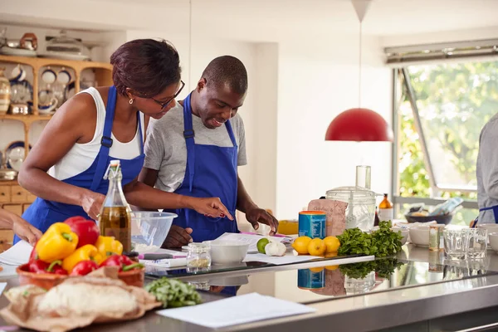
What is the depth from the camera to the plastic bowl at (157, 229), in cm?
260.2
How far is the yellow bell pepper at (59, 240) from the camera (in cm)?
194.0
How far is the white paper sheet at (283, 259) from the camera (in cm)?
274.4
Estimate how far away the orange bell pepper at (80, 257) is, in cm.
196.3
